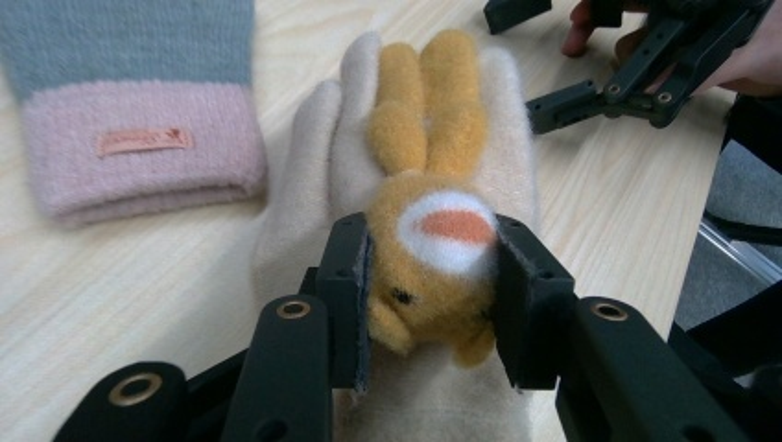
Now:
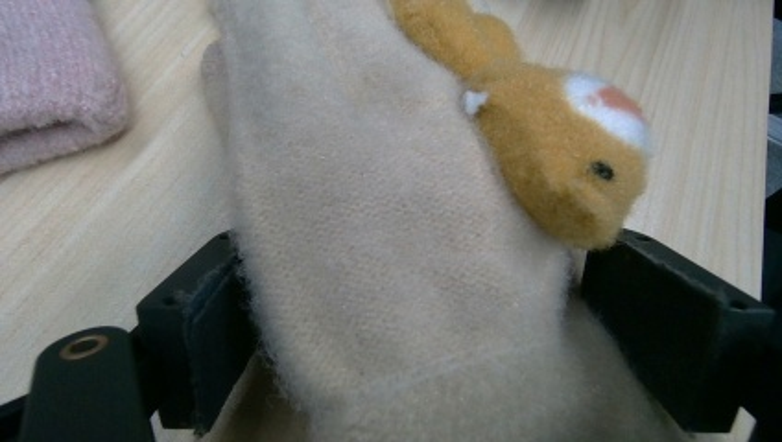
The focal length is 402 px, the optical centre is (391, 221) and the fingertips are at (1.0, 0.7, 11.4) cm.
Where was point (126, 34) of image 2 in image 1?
[269, 123]
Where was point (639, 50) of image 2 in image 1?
[607, 199]
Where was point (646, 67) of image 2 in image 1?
[610, 212]
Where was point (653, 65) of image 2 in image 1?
[615, 212]
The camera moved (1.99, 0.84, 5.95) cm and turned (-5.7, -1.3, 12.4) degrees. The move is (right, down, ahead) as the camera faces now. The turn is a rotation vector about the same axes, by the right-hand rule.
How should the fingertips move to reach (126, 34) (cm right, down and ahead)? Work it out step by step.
Same point in image 1: (269, 123)
Lens distortion: small
With the camera's turn undone = (269, 123) rotated by (5.7, 1.3, -12.4) degrees = (253, 109)
Shift in x = 253 - 126 = 127 px
Pixels from centre = 253 - 391 = -138 px
Depth = (focal length × move right - pixels from centre × move ahead) / shift = (402 × 1.99 - (-138) × 5.95) / 127 = (799.98 - (-821.1)) / 127 = 1621.08 / 127 = 12.8 cm
Right of the camera ≈ -8.5 cm
Down from the camera ≈ -6.1 cm
From the fingertips = (right, down, depth) - fingertips = (-8.5, -6.1, 12.8) - (1.0, 0.7, 11.4) = (-9.5, -6.8, 1.4) cm
Between the fingers? no
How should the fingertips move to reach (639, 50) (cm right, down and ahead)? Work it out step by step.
Same point in image 1: (607, 199)
Lens distortion: small
With the camera's turn undone = (607, 199) rotated by (5.7, 1.3, -12.4) degrees = (608, 110)
Shift in y = 110 - 50 = 60 px
Pixels from centre = 110 - 221 = -111 px
Depth = (focal length × move down - pixels from centre × move ahead) / shift = (402 × 0.84 - (-111) × 5.95) / 60 = (337.68 - (-660.45)) / 60 = 998.13 / 60 = 16.6 cm
Right of the camera ≈ 10.4 cm
Down from the camera ≈ -7.1 cm
From the fingertips = (right, down, depth) - fingertips = (10.4, -7.1, 16.6) - (1.0, 0.7, 11.4) = (9.4, -7.8, 5.2) cm
Between the fingers? no
